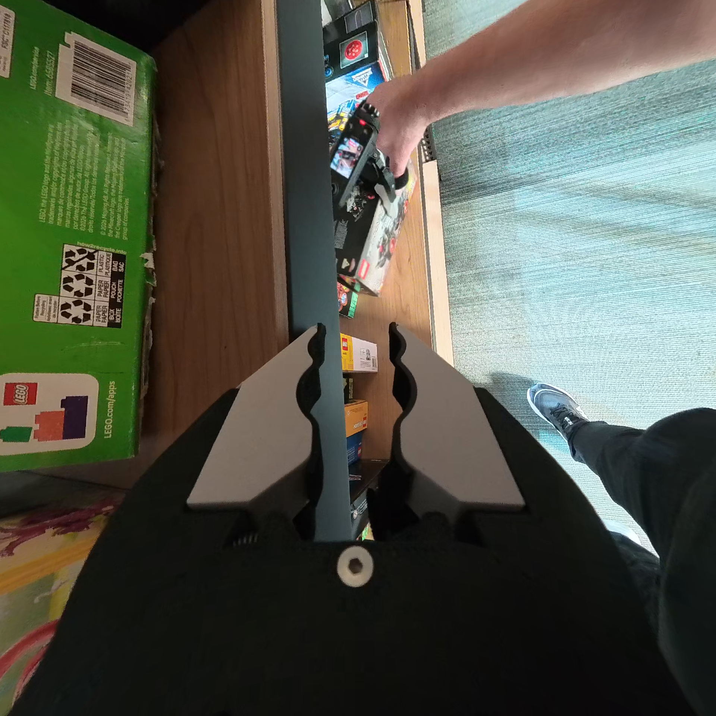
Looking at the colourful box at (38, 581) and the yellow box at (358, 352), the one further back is the yellow box.
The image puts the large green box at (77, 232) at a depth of 12.6 cm.
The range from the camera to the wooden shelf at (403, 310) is 64.0 cm.
